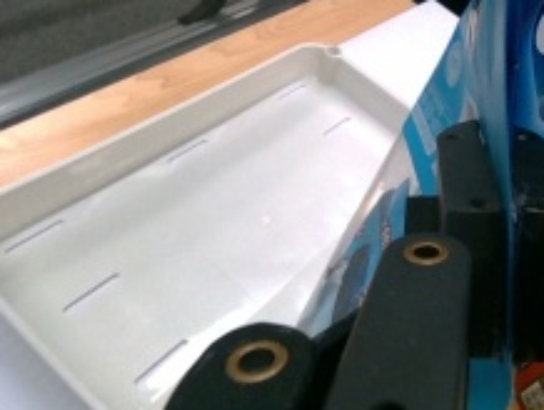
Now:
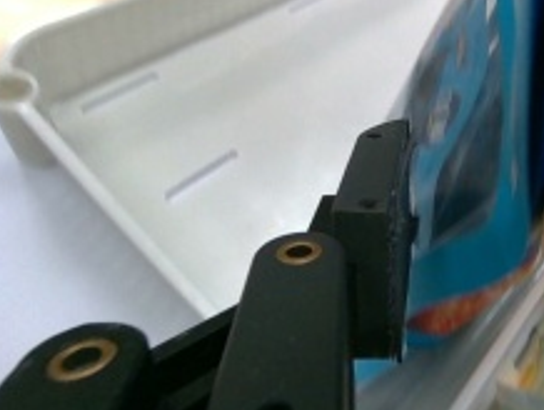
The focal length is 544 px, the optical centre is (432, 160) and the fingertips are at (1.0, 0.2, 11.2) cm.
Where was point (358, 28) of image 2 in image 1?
[221, 169]
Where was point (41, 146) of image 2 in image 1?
out of view
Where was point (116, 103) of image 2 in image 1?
[30, 244]
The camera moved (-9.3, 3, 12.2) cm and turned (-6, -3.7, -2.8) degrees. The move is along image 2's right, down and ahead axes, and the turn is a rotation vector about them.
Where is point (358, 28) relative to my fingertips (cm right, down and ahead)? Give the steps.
Same point in image 1: (221, 169)
Lens distortion: small
With the camera's turn undone = (221, 169) rotated by (6, 3.7, 2.8) degrees = (261, 103)
Shift in x = 261 − 358 = -97 px
Pixels from centre = 261 − 432 = -171 px
Depth = (focal length × move right − pixels from centre × move ahead) ÷ shift = (544 × (-9.3) − (-171) × 12.2) ÷ (-97) = (-5059.2 − (-2086.2)) ÷ (-97) = -2973 ÷ (-97) = 30.6 cm
Right of the camera = (x − centre x) × depth ÷ focal length = (358 − 432) × 30.6 ÷ 544 = -4.2 cm
Down from the camera = (y − centre y) × depth ÷ focal length = (28 − 160) × 30.6 ÷ 544 = -7.4 cm
Offset = (right, down, depth) − fingertips = (-4.2, -7.4, 30.6) − (1.0, 0.2, 11.2) = (-5.2, -7.6, 19.4) cm
Between the fingers? no
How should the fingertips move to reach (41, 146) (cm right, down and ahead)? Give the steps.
Same point in image 1: out of view, so can't triangulate
Depth by eye ≈ 20.0 cm
Right of the camera = (x − centre x) × depth ÷ focal length = (41 − 432) × 20.0 ÷ 544 = -14.4 cm
Down from the camera = (y − centre y) × depth ÷ focal length = (146 − 160) × 20.0 ÷ 544 = -0.5 cm
Offset = (right, down, depth) − fingertips = (-14.4, -0.5, 20.0) − (1.0, 0.2, 11.2) = (-15.4, -0.7, 8.8) cm
Between the fingers? no
